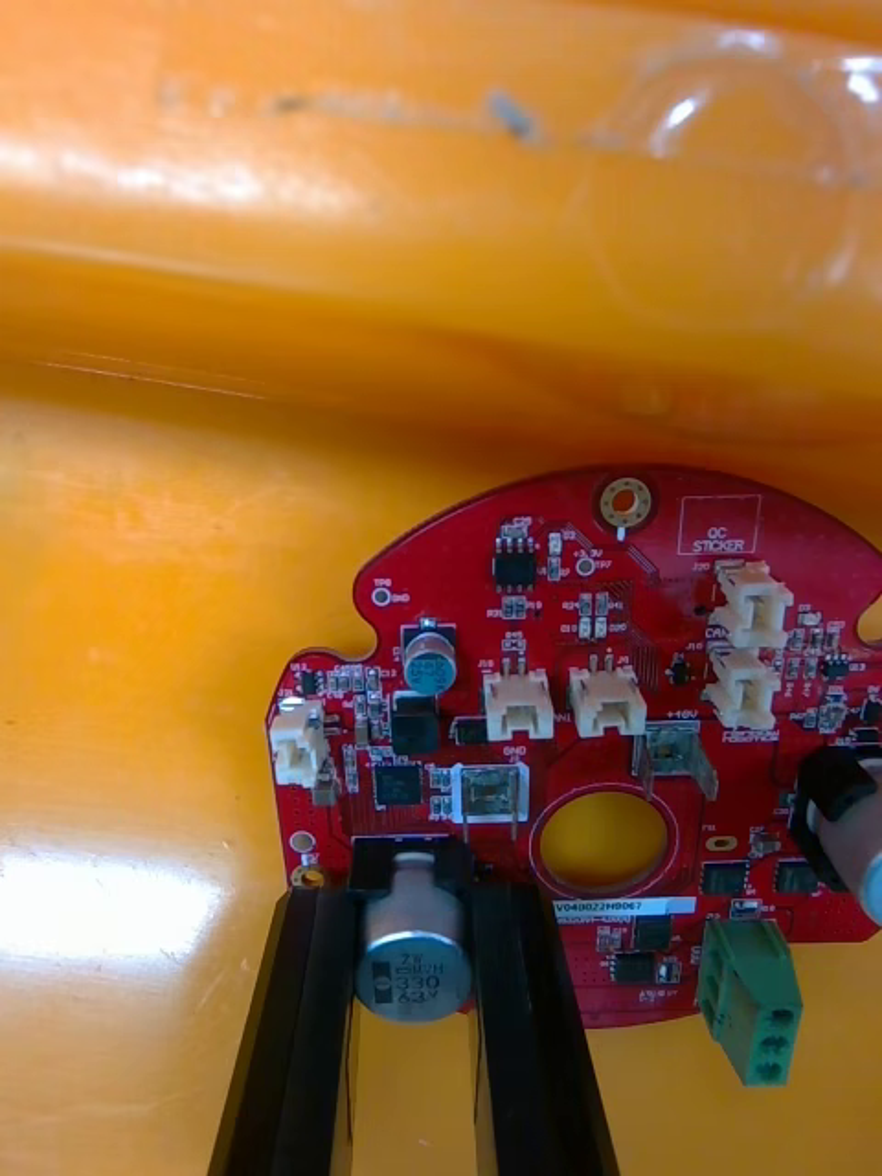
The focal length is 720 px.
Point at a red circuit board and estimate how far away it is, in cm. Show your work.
Pixel: (660, 590)
Edges: (327, 746), (818, 746)
Span in the image = 818 - 327 = 491 px
Real span ≈ 6.7 cm
Depth = focal length * real span / span in the image = 720 * 6.7 / 491 = 9.8 cm
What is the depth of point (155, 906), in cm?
11.3
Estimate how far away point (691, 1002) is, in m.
0.11
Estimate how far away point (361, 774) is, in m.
0.10
